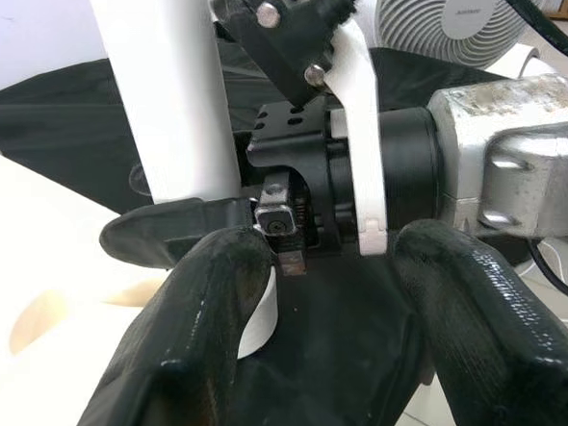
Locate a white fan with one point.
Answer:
(464, 10)

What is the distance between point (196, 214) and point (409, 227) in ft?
0.24

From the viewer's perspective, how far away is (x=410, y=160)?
0.429 feet

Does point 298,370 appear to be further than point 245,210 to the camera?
Yes

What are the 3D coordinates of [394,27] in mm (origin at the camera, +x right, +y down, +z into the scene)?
(151, -255, 529)

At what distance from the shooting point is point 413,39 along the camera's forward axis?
54.0 centimetres

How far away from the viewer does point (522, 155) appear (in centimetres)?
11.5

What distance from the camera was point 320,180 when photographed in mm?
130

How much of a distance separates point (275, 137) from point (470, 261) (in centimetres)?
8.2

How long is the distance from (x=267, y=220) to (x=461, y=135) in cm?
6.6

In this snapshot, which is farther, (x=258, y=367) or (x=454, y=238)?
(x=258, y=367)

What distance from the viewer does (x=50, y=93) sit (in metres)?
0.49

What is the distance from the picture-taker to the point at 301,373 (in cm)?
20.5

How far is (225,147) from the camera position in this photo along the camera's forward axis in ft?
0.48

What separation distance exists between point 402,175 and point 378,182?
0.01m

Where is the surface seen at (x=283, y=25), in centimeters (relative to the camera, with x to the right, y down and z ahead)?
(0.0, -5.2, 10.7)

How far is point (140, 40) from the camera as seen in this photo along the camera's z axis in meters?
0.12

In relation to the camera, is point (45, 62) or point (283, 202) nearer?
point (283, 202)
